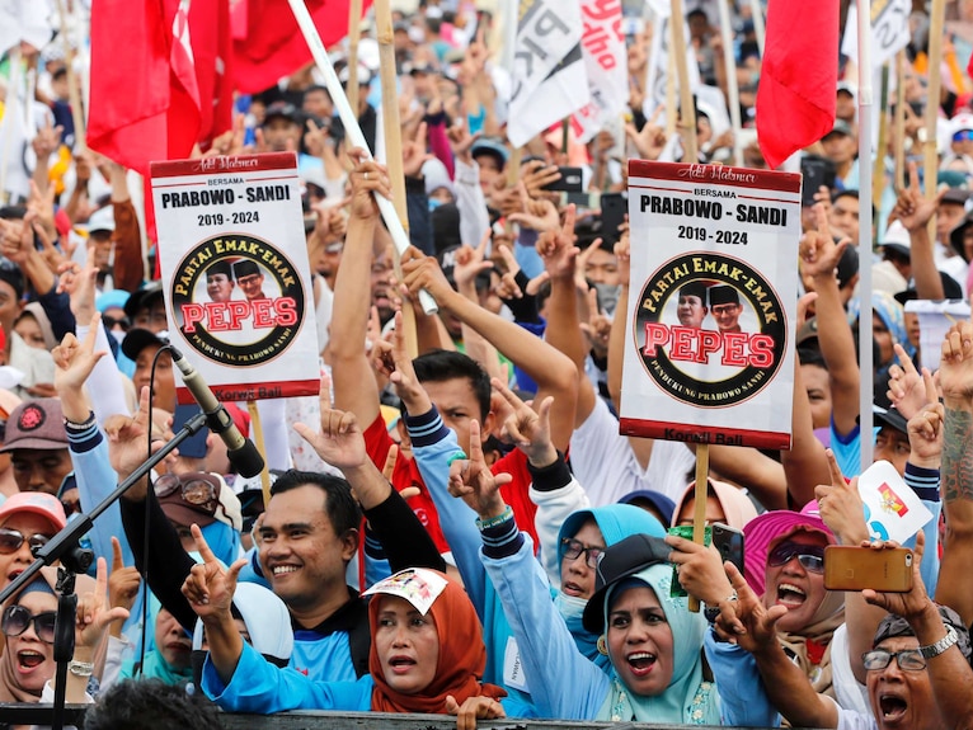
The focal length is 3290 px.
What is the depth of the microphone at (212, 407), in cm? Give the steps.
Opposite edges: (170, 345), (255, 476)
Actual size across the view: about 40.3 cm
Apparent size = sqrt((255 - 170)^2 + (476 - 345)^2) = 156 px
Depth = focal length * actual size / apparent size = 3290 * 40.3 / 156 = 849.9 cm
